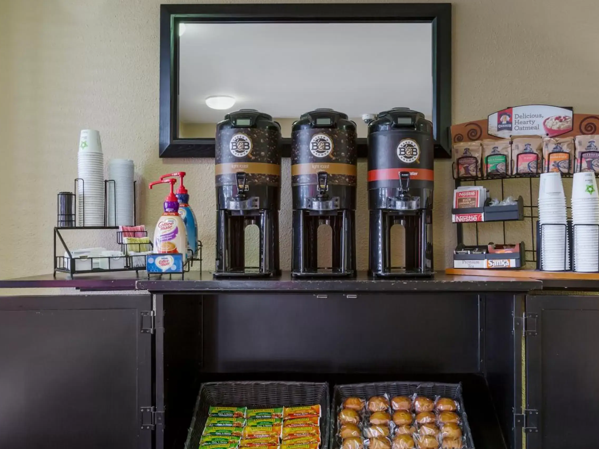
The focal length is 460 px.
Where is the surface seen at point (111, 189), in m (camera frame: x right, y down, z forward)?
(-0.67, -0.12, 1.72)

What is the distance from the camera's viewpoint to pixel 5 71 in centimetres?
189

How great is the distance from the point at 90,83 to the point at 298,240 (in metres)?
1.09

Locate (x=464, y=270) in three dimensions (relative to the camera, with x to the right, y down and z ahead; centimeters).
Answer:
(54, 15, 148)

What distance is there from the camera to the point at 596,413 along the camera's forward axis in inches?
46.1

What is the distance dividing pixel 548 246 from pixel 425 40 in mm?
893

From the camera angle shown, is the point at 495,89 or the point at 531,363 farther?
the point at 495,89

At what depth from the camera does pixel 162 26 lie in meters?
1.80

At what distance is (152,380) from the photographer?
4.25 ft

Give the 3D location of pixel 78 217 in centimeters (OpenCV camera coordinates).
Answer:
(-76, -2, 167)

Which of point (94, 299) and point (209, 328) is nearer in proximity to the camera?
point (94, 299)

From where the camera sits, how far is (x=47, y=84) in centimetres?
187

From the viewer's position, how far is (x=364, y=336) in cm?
166

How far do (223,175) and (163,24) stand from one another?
30.5 inches

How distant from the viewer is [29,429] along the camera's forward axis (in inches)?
51.3

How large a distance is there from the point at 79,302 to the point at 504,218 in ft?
4.15

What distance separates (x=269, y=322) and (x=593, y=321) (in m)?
1.03

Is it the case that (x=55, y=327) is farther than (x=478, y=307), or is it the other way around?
(x=478, y=307)

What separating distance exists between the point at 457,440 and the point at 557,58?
1.41 m

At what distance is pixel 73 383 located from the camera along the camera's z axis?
1.30 m

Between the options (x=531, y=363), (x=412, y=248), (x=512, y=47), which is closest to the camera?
(x=531, y=363)

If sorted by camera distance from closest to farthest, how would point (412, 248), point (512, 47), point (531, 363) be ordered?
point (531, 363)
point (412, 248)
point (512, 47)

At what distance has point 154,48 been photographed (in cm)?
183
